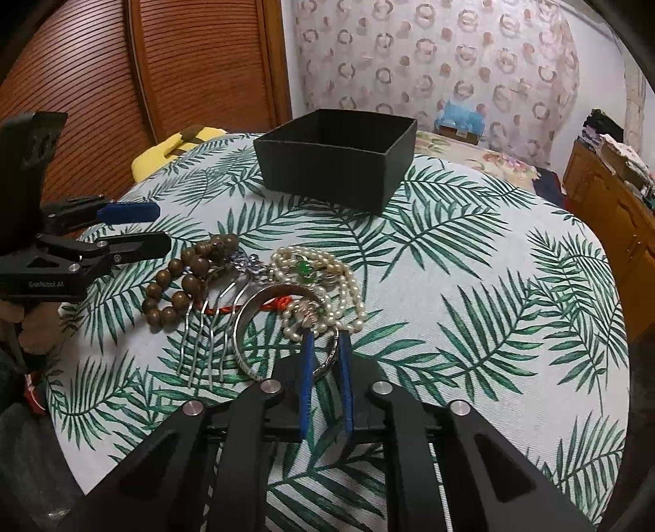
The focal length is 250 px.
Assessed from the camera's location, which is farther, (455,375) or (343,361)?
(455,375)

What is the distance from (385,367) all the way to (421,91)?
2.121 meters

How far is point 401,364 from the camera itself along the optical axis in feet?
0.410

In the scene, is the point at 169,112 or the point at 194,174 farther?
the point at 169,112

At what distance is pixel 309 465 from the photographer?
0.094 m

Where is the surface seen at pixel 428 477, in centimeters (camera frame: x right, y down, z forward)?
(2.5, 4.8, 4.2)

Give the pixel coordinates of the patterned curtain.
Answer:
[450, 61]

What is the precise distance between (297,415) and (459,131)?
1965 mm

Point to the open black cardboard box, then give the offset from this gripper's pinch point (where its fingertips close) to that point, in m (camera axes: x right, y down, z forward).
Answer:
[334,158], offset (0.005, -0.129, 0.054)

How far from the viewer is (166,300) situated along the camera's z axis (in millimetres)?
164

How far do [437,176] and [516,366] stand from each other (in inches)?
8.39

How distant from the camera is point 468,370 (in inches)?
4.60

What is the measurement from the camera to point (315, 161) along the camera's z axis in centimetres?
19.5

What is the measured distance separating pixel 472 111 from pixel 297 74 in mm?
1528

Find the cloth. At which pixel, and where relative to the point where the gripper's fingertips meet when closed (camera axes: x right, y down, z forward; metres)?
(471,287), offset (0.098, -0.029, 0.023)

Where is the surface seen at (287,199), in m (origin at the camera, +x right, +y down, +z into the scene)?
(-0.037, -0.074, 0.233)

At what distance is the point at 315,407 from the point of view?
0.114 metres

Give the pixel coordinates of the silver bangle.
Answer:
[250, 312]

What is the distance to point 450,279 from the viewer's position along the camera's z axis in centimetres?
15.8

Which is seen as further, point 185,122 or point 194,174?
point 185,122

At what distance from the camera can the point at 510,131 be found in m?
1.295
